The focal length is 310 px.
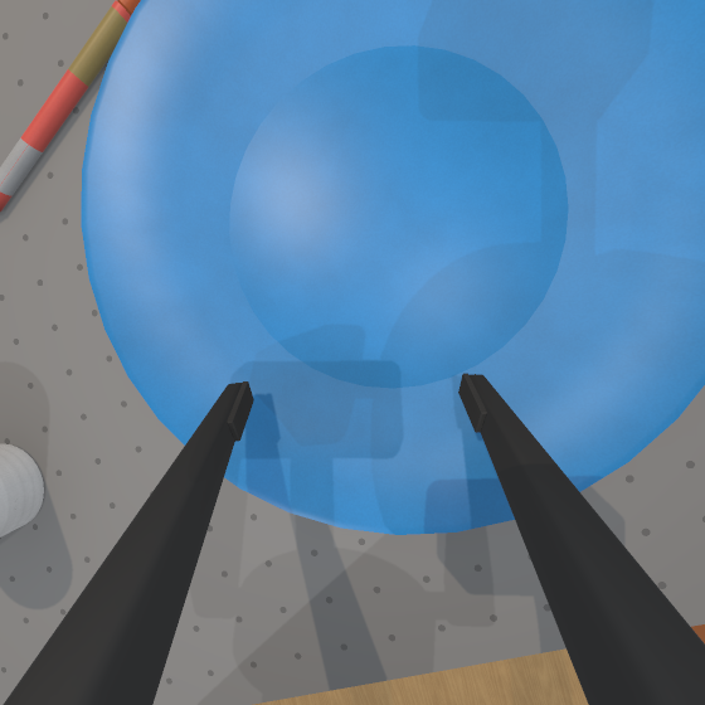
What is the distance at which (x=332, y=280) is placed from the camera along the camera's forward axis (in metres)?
0.131

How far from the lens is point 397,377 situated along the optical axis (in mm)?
130

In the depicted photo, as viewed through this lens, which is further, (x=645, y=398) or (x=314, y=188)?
(x=314, y=188)

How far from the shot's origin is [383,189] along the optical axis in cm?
12.7

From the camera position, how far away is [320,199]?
0.428ft

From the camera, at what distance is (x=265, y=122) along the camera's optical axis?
0.131 meters

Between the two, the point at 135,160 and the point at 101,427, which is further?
the point at 101,427

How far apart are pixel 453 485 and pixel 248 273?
0.121 m

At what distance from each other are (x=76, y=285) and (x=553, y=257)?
0.707ft

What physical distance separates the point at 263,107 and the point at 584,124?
0.417 feet

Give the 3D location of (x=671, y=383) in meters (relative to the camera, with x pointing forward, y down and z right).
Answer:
(0.103, 0.010, 0.107)

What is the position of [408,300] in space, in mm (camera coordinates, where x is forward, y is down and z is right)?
(128, -22, 23)

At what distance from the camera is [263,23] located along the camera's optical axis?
12.2 cm

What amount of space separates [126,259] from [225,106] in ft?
0.250

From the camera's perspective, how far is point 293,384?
0.433 ft

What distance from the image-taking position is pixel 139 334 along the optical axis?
125 mm

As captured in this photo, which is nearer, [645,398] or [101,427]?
[645,398]
